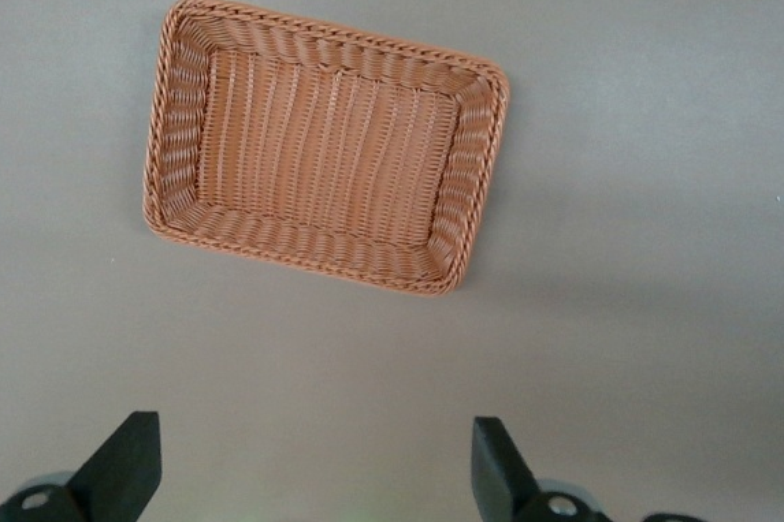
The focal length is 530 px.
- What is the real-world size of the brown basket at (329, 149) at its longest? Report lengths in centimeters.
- roughly 34.1 centimetres
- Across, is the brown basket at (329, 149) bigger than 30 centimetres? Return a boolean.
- false
